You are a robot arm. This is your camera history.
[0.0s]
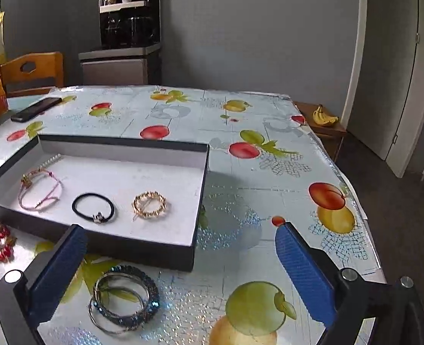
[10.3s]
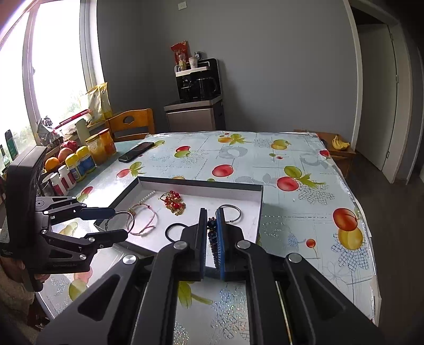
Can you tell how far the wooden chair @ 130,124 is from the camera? 87.0cm.
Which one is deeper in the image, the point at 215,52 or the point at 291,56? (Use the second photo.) The point at 215,52.
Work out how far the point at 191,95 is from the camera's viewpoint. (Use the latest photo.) 119.9cm.
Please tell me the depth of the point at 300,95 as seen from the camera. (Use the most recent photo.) 109.8cm.
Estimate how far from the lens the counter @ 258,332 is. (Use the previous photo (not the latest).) 15.9cm.
